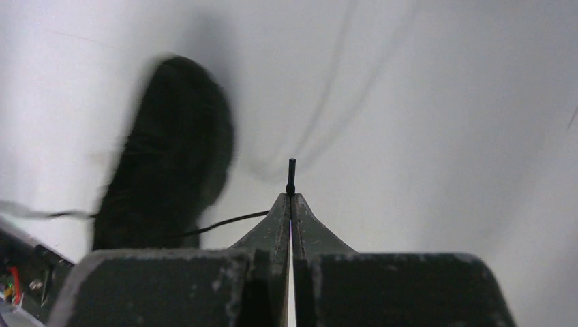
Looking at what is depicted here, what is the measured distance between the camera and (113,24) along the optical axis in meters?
0.356

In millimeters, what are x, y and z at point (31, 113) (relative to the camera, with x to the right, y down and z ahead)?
(-373, -72, 415)

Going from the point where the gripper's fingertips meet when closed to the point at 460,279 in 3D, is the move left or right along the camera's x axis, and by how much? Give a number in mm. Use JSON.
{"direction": "right", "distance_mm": 19}

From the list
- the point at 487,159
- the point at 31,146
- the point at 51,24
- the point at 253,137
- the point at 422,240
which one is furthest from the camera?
the point at 31,146

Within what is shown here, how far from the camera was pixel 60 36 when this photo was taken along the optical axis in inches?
15.06

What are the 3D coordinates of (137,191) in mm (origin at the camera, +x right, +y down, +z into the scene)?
(-139, 25, 263)

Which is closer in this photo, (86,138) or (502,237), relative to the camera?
(502,237)

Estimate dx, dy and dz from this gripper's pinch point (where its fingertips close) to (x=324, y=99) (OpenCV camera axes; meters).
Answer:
(0.034, -0.082, 0.143)

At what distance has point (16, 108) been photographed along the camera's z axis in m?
0.422

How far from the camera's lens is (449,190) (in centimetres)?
26.8

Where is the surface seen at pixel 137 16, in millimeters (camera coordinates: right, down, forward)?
(-183, -175, 345)

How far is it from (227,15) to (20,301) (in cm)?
54.2

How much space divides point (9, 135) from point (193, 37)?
0.345 metres

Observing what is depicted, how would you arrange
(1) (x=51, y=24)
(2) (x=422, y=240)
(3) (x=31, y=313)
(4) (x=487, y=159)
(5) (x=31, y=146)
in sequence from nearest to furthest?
(4) (x=487, y=159)
(2) (x=422, y=240)
(1) (x=51, y=24)
(5) (x=31, y=146)
(3) (x=31, y=313)

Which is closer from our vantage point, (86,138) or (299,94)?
(299,94)

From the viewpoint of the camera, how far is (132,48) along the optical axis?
352 mm

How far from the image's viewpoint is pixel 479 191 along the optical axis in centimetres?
26.1

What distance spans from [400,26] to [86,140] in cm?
40.6

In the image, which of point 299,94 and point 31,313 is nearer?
point 299,94

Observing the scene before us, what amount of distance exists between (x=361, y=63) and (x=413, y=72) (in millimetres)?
48

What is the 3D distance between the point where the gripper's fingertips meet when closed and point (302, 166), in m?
0.158

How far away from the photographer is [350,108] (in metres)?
0.286

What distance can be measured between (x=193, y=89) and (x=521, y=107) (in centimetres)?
28.9

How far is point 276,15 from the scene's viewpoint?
0.973ft

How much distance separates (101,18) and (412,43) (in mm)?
365

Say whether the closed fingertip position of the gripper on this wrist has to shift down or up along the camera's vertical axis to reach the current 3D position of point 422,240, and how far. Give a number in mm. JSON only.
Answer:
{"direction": "down", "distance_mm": 56}

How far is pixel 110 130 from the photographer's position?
376 millimetres
